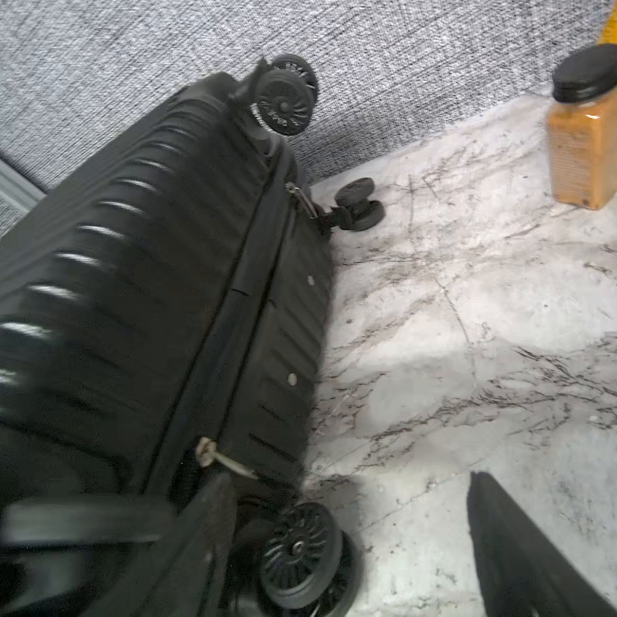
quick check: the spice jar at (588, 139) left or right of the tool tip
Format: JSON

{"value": "right"}

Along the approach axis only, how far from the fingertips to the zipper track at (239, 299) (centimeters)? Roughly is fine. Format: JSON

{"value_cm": 15}

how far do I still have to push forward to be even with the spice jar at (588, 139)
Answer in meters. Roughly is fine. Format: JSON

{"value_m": 0.21}

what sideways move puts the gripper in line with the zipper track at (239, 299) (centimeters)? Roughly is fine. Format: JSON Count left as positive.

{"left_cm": 8}

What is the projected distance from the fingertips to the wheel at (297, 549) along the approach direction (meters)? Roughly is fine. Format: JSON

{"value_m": 0.06}

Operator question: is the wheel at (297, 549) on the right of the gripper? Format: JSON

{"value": false}

